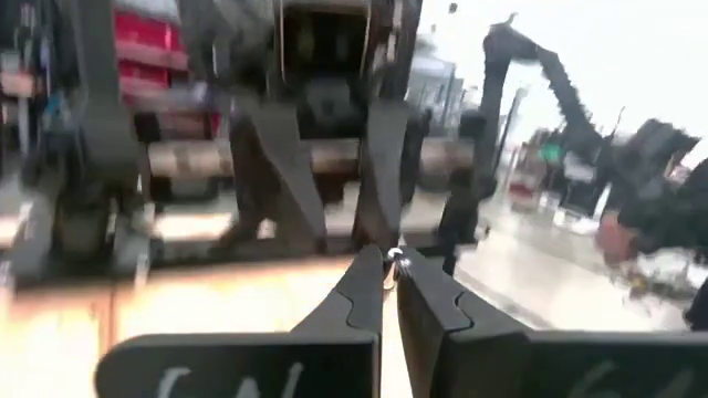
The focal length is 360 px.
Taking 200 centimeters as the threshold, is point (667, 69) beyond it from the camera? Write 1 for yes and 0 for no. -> 1
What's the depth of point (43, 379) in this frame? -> 25.1 centimeters.
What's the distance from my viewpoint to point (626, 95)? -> 292.9 centimeters.
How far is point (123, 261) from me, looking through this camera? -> 39.5 centimeters.
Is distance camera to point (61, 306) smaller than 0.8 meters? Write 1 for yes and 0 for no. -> 1
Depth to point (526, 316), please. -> 219.7 centimeters.
